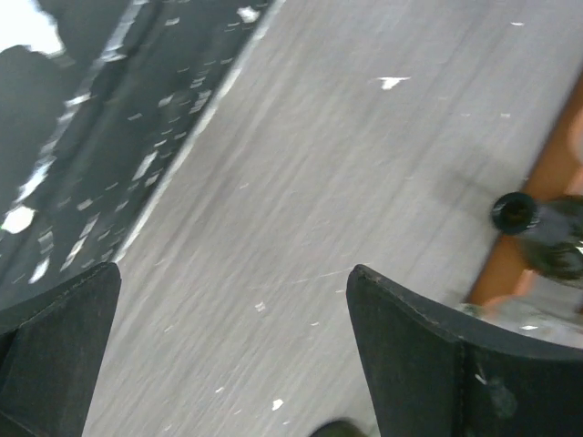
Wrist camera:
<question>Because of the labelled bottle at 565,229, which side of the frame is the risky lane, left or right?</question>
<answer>right</answer>
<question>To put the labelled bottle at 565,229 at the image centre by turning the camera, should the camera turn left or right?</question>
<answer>right</answer>
